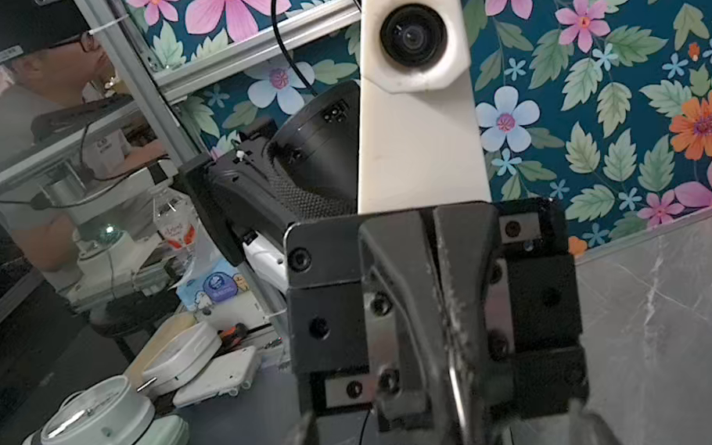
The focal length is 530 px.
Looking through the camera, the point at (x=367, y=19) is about 16.4 cm away.
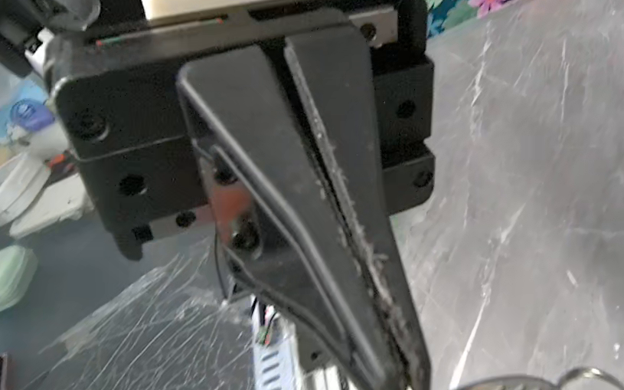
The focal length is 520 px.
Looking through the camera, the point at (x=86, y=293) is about 66.6 cm away.
